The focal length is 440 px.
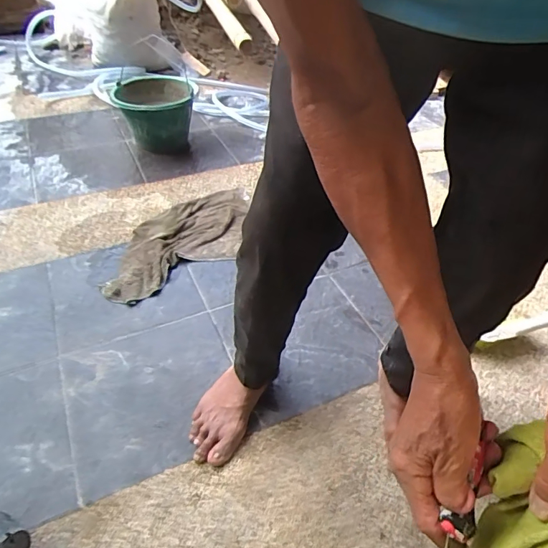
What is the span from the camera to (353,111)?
31.1 centimetres

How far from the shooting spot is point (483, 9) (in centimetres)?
34.2

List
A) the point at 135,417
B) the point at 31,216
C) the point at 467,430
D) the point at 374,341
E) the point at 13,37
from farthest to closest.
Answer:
the point at 13,37 → the point at 31,216 → the point at 374,341 → the point at 135,417 → the point at 467,430

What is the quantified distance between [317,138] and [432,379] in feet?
0.660

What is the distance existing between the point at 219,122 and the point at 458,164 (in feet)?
4.399

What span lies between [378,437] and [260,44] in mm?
2029

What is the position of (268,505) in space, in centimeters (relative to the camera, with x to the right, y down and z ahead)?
(-0.8, 35.1, 66.7)

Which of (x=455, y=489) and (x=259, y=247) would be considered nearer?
(x=455, y=489)

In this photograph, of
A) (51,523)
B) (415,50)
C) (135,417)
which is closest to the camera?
(415,50)

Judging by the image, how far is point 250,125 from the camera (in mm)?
1624

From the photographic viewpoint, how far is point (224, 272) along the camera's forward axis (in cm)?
101.3

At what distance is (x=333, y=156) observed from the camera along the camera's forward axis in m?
0.321

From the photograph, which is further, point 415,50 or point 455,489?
point 415,50

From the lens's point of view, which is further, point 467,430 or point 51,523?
point 51,523

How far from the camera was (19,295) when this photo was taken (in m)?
0.951

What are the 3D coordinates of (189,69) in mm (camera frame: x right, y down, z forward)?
(-379, -916, 1949)

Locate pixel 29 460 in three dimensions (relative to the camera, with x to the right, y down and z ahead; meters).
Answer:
(-0.389, 0.297, 0.706)

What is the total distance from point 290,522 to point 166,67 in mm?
1841

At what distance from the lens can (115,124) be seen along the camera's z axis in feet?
5.208

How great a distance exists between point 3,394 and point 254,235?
605 mm

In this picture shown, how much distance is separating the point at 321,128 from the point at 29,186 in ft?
3.969

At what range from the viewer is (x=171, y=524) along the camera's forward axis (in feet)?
2.103

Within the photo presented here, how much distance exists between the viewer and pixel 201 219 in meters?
1.170
